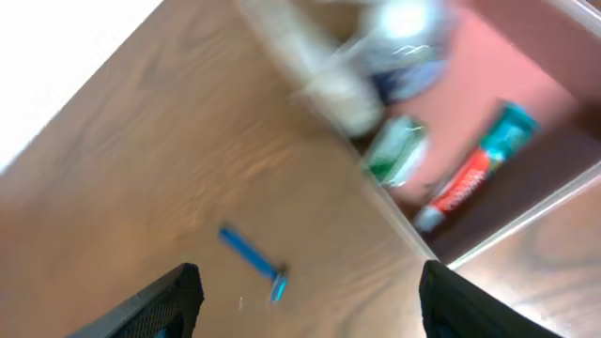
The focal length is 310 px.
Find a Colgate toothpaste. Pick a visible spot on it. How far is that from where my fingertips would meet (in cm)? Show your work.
Where the fingertips would meet: pixel (302, 277), depth ≈ 9.5 cm
Colgate toothpaste: pixel (512, 130), depth ≈ 29.4 cm
Ahead = object depth - fingertip depth = 29.4 - 9.5 = 19.9 cm
Right of the fingertips ≈ 20.2 cm
Down from the fingertips ≈ -7.2 cm
Total distance = √(ahead² + right² + down²) = √(19.9² + 20.2² + (-7.2)²) = 29.3 cm
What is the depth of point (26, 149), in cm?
55.9
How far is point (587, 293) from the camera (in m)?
0.26
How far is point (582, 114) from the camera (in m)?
0.28
